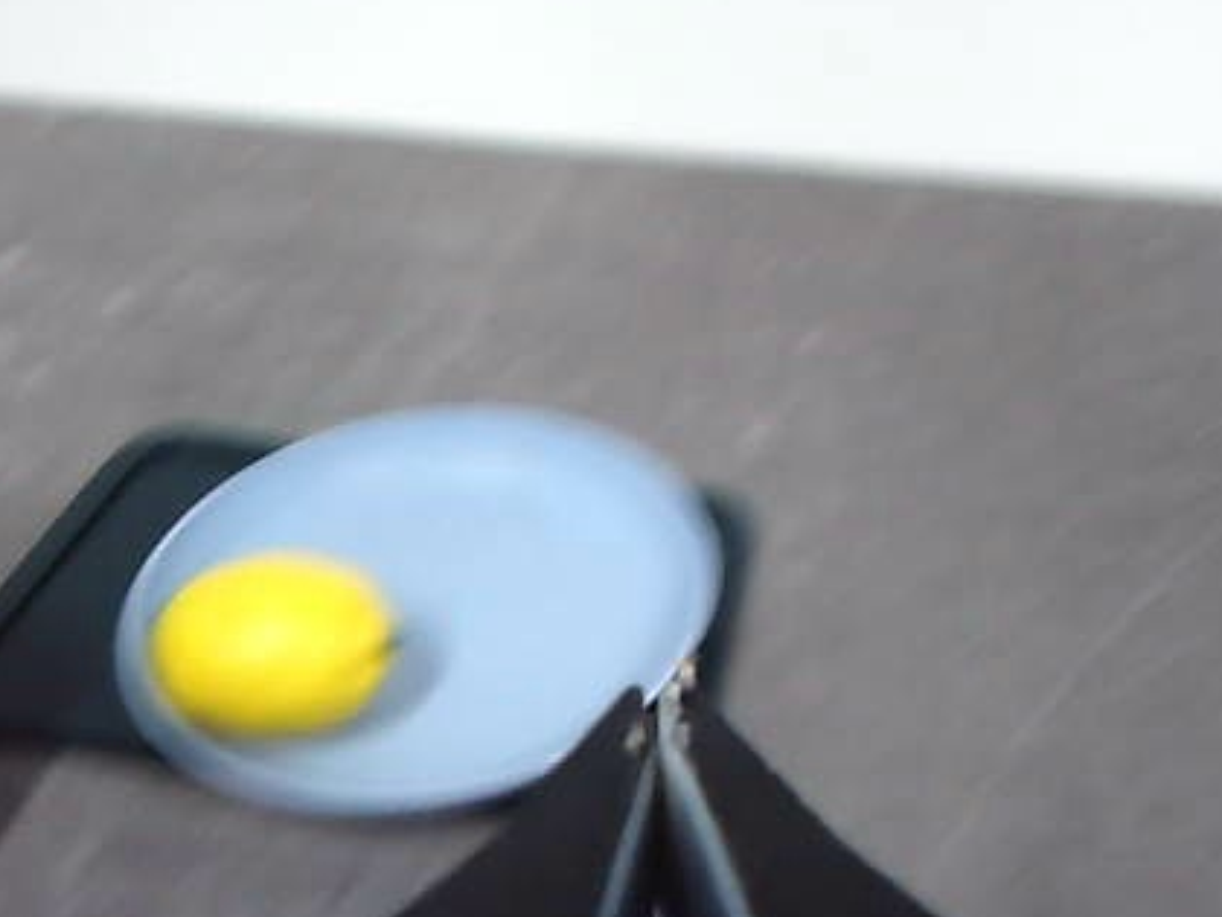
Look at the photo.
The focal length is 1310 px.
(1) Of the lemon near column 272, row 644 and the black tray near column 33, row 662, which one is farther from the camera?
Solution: the black tray
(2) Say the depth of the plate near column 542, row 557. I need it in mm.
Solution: 500 mm
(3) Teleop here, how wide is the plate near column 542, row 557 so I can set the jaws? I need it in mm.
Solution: 202 mm
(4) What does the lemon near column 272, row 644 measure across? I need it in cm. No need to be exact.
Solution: 7 cm
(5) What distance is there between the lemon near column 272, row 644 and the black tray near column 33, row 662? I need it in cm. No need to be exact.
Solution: 12 cm
